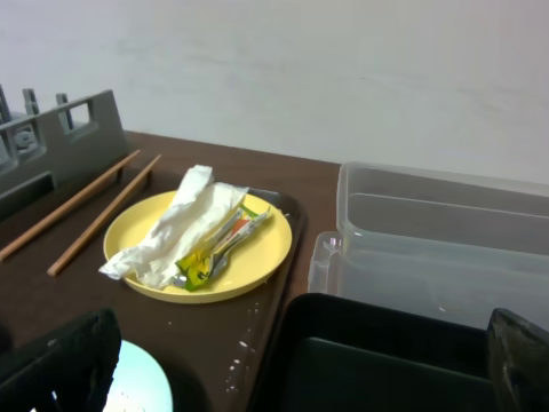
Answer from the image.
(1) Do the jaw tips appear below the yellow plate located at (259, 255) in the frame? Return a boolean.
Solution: True.
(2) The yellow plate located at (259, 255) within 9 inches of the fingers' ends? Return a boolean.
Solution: False
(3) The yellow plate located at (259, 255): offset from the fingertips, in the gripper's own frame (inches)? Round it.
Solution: Using the gripper's own axes, the move from the fingertips to the yellow plate located at (259, 255) is 2 inches left, 5 inches down and 10 inches forward.
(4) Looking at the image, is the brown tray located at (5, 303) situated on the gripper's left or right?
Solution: The brown tray? left.
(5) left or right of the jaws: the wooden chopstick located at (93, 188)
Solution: left
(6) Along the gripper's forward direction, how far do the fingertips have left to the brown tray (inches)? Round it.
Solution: Close to 7 inches.
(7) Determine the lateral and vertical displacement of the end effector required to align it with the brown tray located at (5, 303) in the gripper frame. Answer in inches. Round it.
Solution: To center the brown tray located at (5, 303) on the tool axis, the gripper moves 9 inches left and 5 inches down.
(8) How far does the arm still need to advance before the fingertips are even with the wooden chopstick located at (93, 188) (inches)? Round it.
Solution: It's 14 inches.
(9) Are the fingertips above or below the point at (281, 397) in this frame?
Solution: In the frame, the fingertips are above the point at (281, 397).
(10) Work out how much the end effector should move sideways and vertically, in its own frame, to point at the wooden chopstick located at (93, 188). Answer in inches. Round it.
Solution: Move the gripper 10 inches left and 4 inches down.
